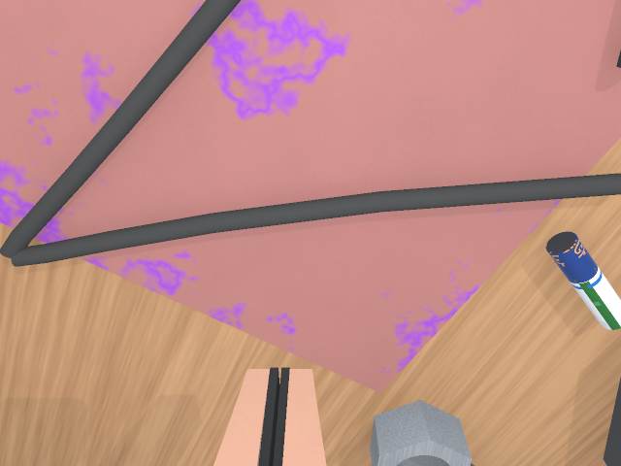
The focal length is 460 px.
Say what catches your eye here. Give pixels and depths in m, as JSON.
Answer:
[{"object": "nut", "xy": [418, 438], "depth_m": 0.190}, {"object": "battery", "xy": [586, 279], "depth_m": 0.160}]

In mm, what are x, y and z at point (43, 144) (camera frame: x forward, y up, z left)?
(150, 29, 87)

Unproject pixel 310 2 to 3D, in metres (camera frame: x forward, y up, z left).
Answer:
(0.129, 0.064, 0.000)

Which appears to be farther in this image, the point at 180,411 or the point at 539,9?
the point at 180,411

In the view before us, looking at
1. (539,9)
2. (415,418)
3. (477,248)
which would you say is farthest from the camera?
(415,418)

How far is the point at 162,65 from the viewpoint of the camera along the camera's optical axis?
132 mm

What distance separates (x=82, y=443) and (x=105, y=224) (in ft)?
0.410

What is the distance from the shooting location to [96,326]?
0.188 m

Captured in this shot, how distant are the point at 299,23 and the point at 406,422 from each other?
162 millimetres

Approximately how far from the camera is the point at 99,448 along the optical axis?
0.225 meters

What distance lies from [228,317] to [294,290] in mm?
30

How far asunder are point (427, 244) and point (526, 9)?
0.256 ft

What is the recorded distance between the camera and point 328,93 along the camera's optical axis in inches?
5.56

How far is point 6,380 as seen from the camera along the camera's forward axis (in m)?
0.203

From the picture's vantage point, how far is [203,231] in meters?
0.158

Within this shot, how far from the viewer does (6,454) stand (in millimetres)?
228

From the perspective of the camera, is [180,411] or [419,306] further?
[180,411]

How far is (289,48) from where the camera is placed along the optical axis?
135mm
